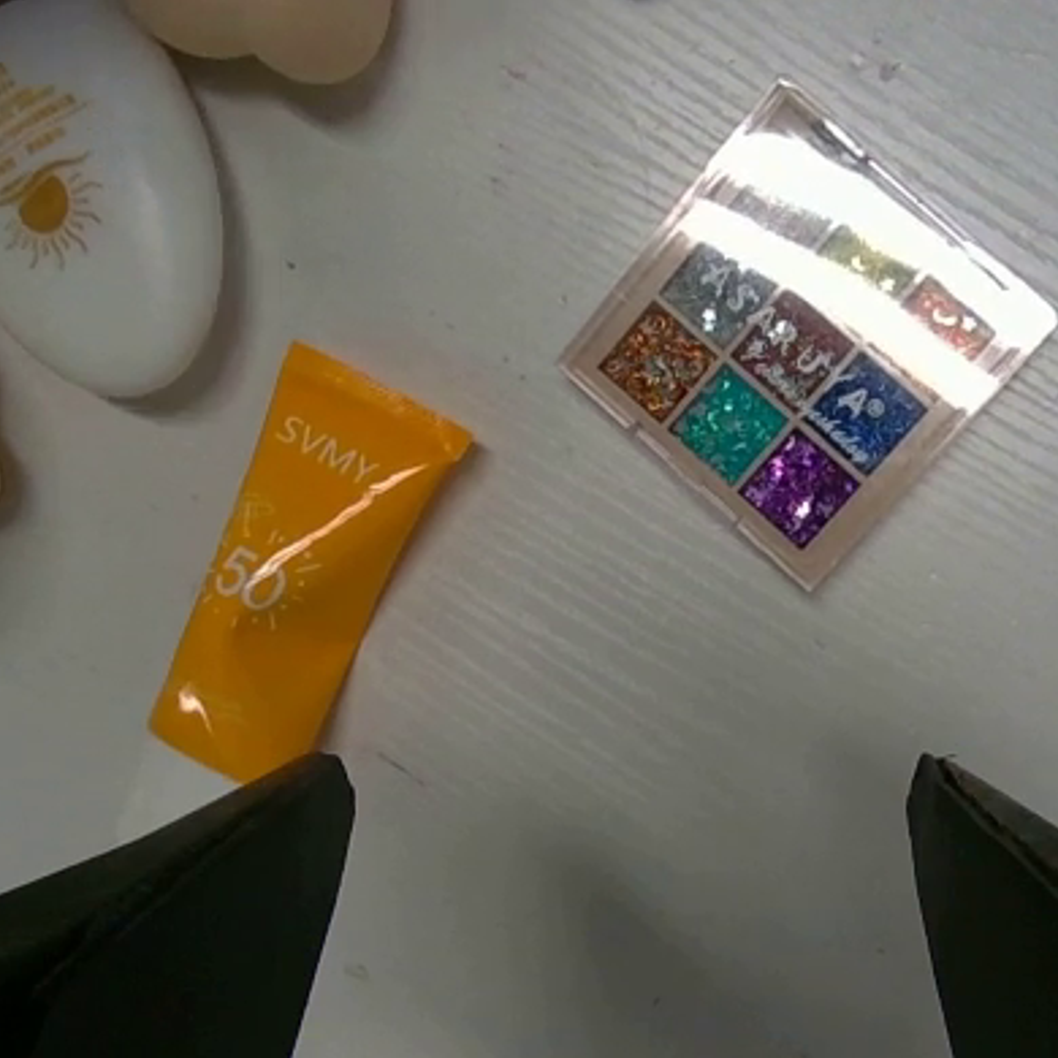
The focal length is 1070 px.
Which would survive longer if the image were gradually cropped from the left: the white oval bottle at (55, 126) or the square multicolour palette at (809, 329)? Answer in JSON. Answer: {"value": "the square multicolour palette"}
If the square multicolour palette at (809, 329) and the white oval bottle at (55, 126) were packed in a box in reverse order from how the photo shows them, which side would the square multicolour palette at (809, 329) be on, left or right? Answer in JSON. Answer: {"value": "left"}
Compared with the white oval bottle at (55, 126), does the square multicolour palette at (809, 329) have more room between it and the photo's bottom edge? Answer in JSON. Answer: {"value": "no"}
